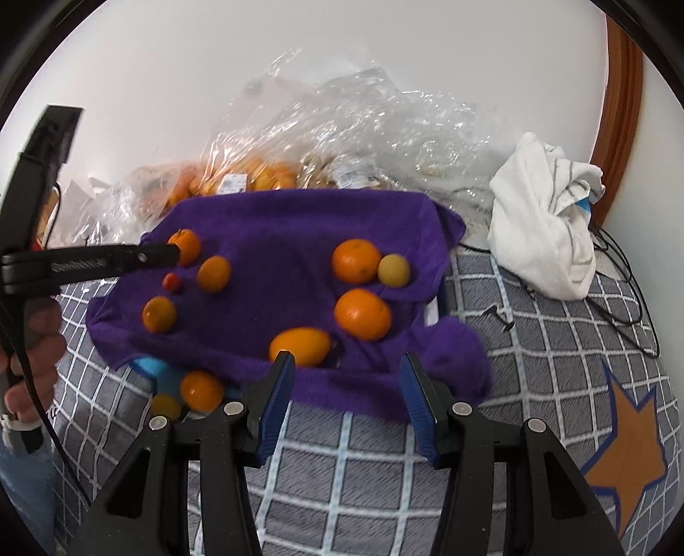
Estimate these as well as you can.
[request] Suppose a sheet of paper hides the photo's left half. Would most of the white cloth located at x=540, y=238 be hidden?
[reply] No.
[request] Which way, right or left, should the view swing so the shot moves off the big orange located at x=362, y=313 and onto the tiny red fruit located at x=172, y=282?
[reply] Left.
